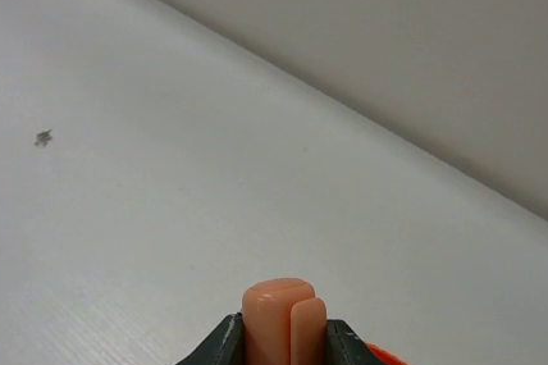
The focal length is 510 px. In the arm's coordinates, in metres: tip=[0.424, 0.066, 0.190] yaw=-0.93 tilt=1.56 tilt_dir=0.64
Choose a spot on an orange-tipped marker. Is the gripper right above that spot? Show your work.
Orange-tipped marker: at (283, 311)
Where the gripper would land: (283, 328)
Error right in the picture ≈ -0.004 m
Error up in the picture ≈ -0.008 m, ignoring height (the point only appears above the landing spot because of the viewpoint)
Picture right, in the arm's axes = (cos(yaw), sin(yaw)) = (cos(-0.93), sin(-0.93)) = (0.598, -0.802)
Picture up, in the arm's axes = (-sin(yaw), cos(yaw)) = (0.802, 0.598)
Move = error right * picture right + error up * picture up = -0.004 * (0.598, -0.802) + (-0.008) * (0.802, 0.598) = (-0.009, -0.002) m
Goal = tip + move = (0.424, 0.066) + (-0.009, -0.002) = (0.415, 0.064) m
Length of the move = sqrt((-0.009)^2 + (-0.002)^2) = 0.009 m
Lined up (within 0.02 m)? 0.009 < 0.02, so yes
